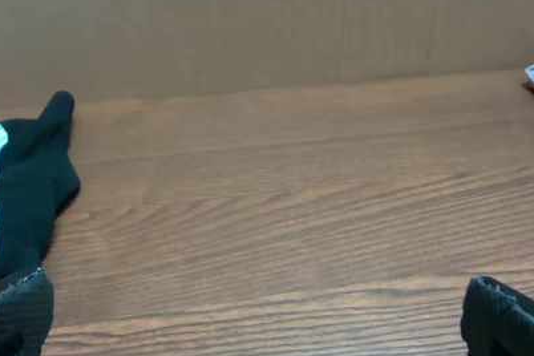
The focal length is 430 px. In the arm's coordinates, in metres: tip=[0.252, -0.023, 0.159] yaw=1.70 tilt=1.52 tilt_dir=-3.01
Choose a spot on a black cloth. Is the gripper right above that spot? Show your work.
Black cloth: at (36, 185)
Going straight down, the gripper lands: below the picture
Error right in the picture ≈ -0.193 m
Error up in the picture ≈ 0.236 m
Picture right, in the arm's axes = (cos(yaw), sin(yaw)) = (cos(1.70), sin(1.70)) = (-0.129, 0.992)
Picture up, in the arm's axes = (-sin(yaw), cos(yaw)) = (-0.992, -0.129)
Move = error right · picture right + error up · picture up = -0.193 · (-0.129, 0.992) + 0.236 · (-0.992, -0.129) = (-0.209, -0.222) m
Goal = tip + move = (0.252, -0.023) + (-0.209, -0.222) = (0.043, -0.245) m
Distance to move = √((-0.209)² + (-0.222)²) = 0.305 m
Lined up (within 0.02 m)? 0.305 ≥ 0.02, so no
